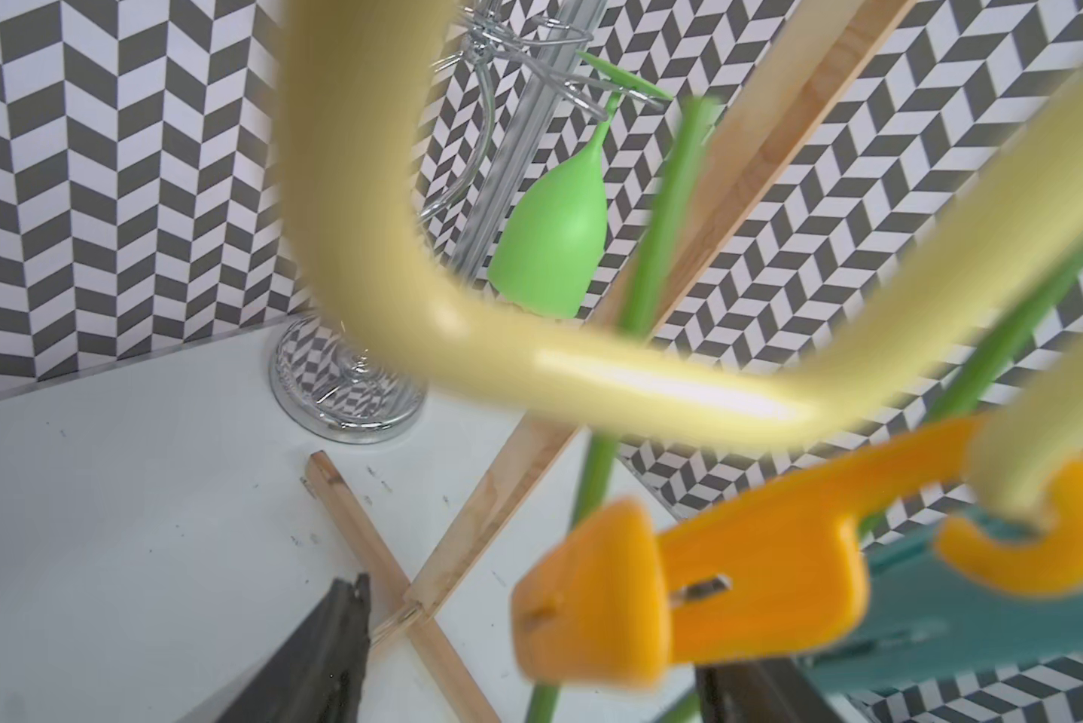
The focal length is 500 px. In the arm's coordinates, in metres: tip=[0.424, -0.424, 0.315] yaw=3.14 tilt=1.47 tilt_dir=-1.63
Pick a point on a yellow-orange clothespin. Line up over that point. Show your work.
Yellow-orange clothespin: pixel (715, 586)
Spot straight below the gripper: below the picture
Gap right in the picture ≈ 0.013 m
Gap up in the picture ≈ -0.015 m (measured parallel to the ground, though from here the point appears above the landing spot)
Picture right, in the arm's axes = (cos(yaw), sin(yaw)) = (cos(3.14), sin(3.14)) = (-1.000, 0.002)
Picture up, in the arm's axes = (-sin(yaw), cos(yaw)) = (-0.002, -1.000)
Move = gap right * picture right + gap up * picture up = 0.013 * (-1.000, 0.002) + (-0.015) * (-0.002, -1.000) = (-0.013, 0.015) m
New position = tip + move = (0.424, -0.424) + (-0.013, 0.015) = (0.411, -0.409) m
Length of the move = sqrt((-0.013)^2 + 0.015^2) = 0.01985 m
Already lined up (within 0.02 m)? 0.01985 < 0.02, so yes
